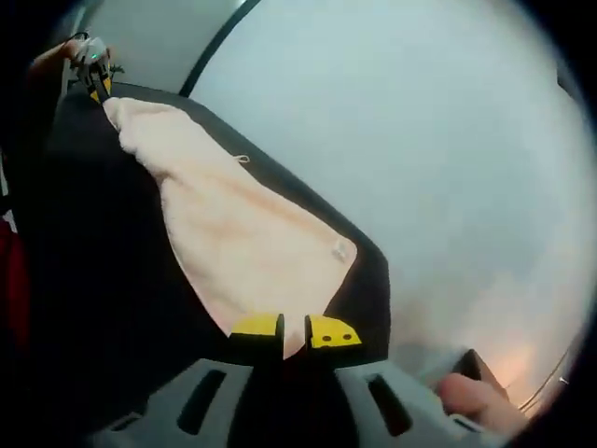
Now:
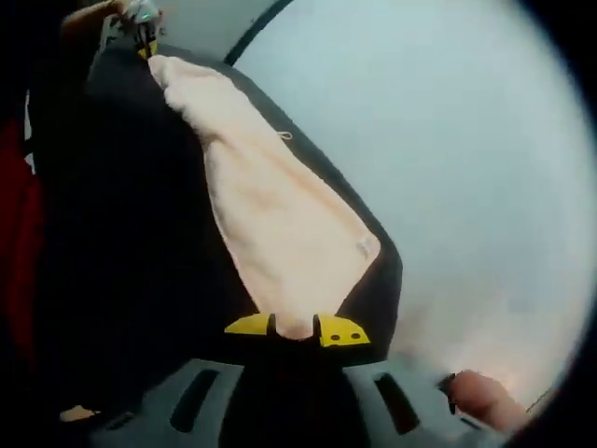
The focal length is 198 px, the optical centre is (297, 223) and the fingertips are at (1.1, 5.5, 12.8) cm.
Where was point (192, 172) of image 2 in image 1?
[149, 211]
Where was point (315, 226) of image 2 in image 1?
[279, 244]
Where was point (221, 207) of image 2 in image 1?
[176, 243]
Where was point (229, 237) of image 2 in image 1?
[189, 271]
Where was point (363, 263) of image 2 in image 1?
[341, 268]
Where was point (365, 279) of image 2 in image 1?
[348, 282]
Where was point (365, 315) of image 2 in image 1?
[355, 314]
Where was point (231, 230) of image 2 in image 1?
[189, 263]
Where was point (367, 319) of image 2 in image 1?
[357, 319]
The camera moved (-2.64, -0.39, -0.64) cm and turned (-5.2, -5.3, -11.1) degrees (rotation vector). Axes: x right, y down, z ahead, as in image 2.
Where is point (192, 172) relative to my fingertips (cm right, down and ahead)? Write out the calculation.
Match in image 1: (149, 211)
Lens distortion: too large to triangulate
Depth by eye ≈ 18.8 cm
Right of the camera ≈ -11.4 cm
Down from the camera ≈ -5.5 cm
From the fingertips = (right, down, depth) - fingertips = (-11.4, -5.5, 18.8) - (1.1, 5.5, 12.8) = (-12.5, -11.0, 6.0) cm
Is that point where the fingertips would close? no
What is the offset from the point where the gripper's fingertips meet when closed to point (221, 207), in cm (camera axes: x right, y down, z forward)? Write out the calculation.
Match in image 1: (176, 243)
Lens distortion: too large to triangulate
Depth by eye ≈ 18.4 cm
Right of the camera ≈ -7.4 cm
Down from the camera ≈ -1.5 cm
From the fingertips = (right, down, depth) - fingertips = (-7.4, -1.5, 18.4) - (1.1, 5.5, 12.8) = (-8.5, -7.0, 5.6) cm
Is that point where the fingertips would close? no
